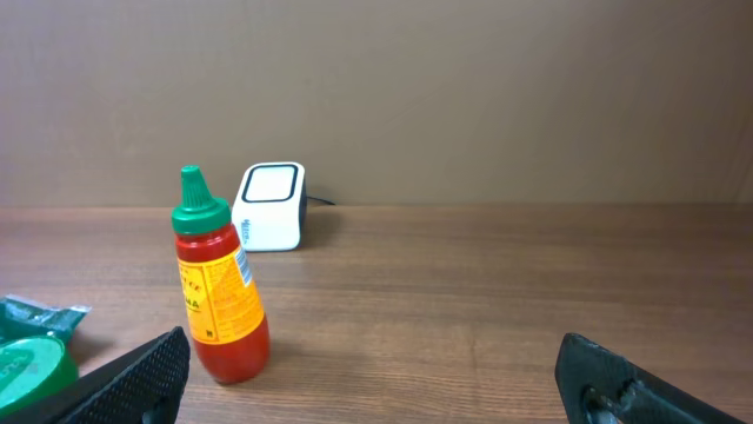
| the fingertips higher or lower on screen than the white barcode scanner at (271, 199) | lower |
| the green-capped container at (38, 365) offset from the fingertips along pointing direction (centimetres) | 10.2 |
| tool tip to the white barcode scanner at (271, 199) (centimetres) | 44.5 |
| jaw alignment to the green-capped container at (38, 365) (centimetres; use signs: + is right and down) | (-21.0, 11.6) |
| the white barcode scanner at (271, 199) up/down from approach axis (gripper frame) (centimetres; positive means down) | 12.9 |
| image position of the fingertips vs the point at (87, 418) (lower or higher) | higher |
